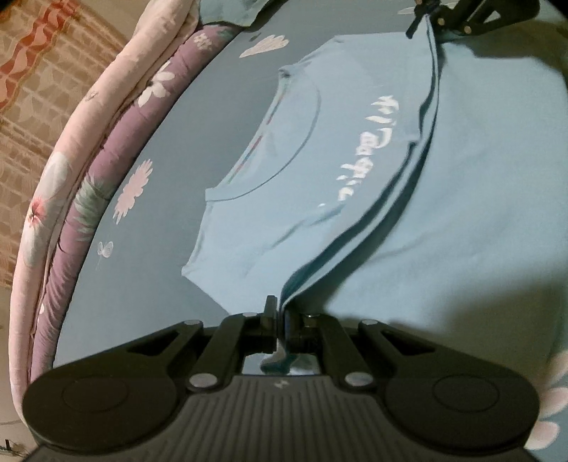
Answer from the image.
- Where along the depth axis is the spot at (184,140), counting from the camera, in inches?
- 16.1in from the camera.
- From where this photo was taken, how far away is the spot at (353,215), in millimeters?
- It's roughly 136mm from the lens.
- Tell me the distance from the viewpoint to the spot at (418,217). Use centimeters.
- Depth: 13.1cm.
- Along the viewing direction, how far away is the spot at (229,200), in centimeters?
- Somewhere near 26.1cm.
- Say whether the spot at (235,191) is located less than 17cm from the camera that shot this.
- no
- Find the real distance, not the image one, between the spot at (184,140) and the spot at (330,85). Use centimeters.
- My estimate is 27.3cm.
